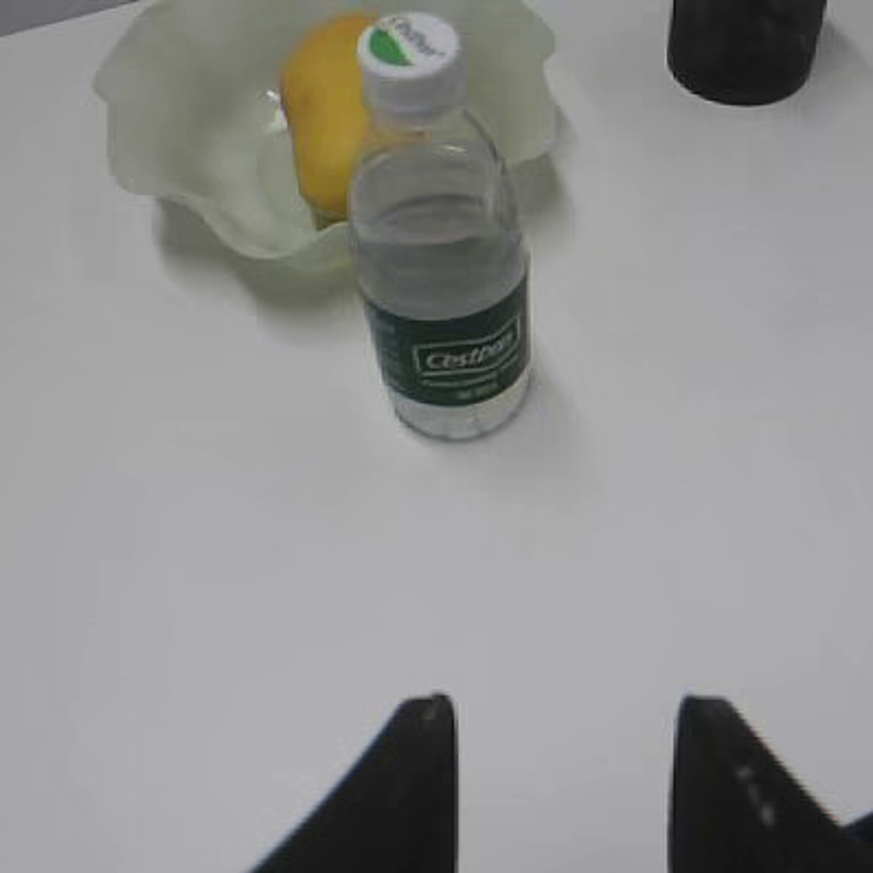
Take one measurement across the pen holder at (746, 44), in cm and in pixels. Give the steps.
True size: about 7.5 cm
Opposite edges: (667, 53), (814, 53)
Size in the image = 814 - 667 = 147 px
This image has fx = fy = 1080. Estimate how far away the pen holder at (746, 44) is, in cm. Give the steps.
Distance from the camera = focal length * true size / size in the image = 1080 * 7.5 / 147 = 55.1 cm
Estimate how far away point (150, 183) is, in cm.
47.4
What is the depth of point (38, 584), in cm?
41.4
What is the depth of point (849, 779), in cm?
37.0
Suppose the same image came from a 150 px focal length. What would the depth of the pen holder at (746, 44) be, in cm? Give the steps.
Distance from the camera = focal length * true size / size in the image = 150 * 7.5 / 147 = 7.7 cm
